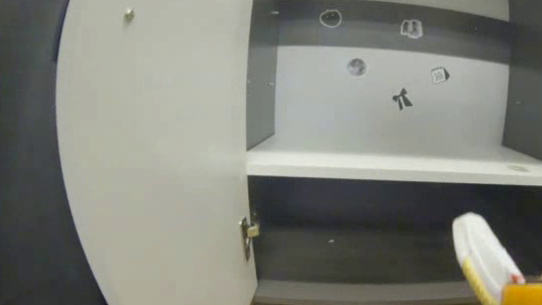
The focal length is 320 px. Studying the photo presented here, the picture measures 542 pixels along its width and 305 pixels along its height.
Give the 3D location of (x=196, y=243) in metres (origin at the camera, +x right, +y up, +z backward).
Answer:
(-0.070, -0.088, -0.266)

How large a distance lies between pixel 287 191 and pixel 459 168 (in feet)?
1.257

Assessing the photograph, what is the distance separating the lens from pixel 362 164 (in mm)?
350

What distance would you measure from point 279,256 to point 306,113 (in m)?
0.317

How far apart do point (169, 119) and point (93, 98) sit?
0.274 feet

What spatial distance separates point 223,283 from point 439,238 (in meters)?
0.442

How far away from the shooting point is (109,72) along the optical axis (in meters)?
0.154

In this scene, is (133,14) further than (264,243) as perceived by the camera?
No

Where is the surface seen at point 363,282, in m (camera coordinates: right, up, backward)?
(0.131, -0.221, -0.420)

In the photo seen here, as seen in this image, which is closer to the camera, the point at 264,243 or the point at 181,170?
the point at 181,170

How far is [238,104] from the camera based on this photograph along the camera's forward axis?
1.214ft

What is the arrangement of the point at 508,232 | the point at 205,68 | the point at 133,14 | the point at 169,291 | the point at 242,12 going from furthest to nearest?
the point at 508,232
the point at 242,12
the point at 205,68
the point at 169,291
the point at 133,14

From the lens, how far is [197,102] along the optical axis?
26.9 centimetres

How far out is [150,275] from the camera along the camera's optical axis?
0.636ft

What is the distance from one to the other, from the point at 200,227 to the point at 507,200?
0.592 meters

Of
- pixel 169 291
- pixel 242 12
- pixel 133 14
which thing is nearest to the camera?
pixel 133 14

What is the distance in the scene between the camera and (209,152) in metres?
0.297

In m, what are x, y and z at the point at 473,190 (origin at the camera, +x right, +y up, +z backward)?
(0.439, -0.090, -0.583)

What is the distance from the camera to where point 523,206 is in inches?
17.52

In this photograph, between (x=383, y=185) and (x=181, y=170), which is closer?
(x=181, y=170)

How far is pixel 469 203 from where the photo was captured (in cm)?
58.9

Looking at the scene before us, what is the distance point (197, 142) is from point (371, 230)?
457mm

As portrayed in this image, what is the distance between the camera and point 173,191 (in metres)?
0.234
